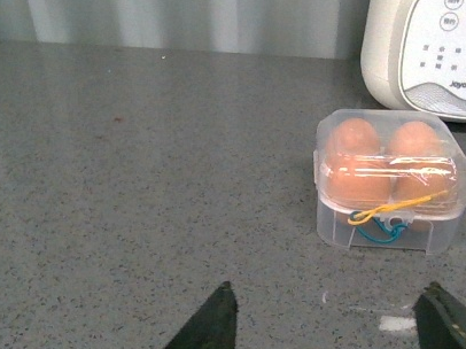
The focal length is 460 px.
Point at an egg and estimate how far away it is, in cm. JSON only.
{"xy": [354, 137], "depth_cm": 33.0}
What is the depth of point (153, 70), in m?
0.637
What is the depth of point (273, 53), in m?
0.729
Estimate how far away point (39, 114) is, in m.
0.487
